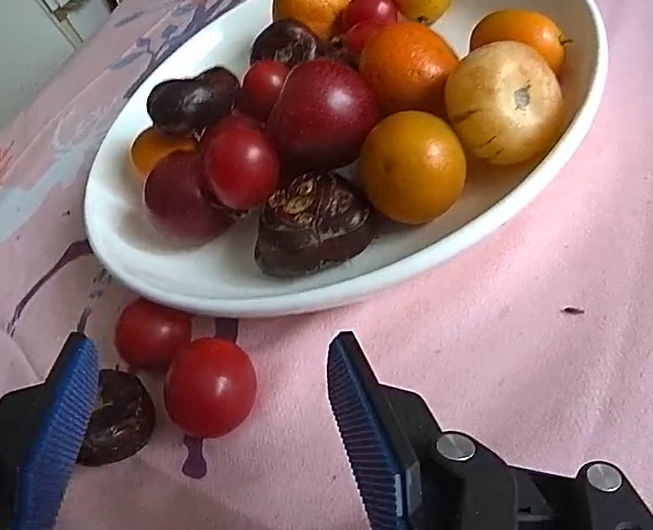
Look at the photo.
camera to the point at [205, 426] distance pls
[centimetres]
The camera is 15.9 centimetres from the point at [205, 426].

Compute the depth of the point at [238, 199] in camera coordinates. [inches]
About 7.5 inches from the camera.

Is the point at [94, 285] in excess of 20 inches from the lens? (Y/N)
N

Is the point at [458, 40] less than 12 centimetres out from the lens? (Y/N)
N

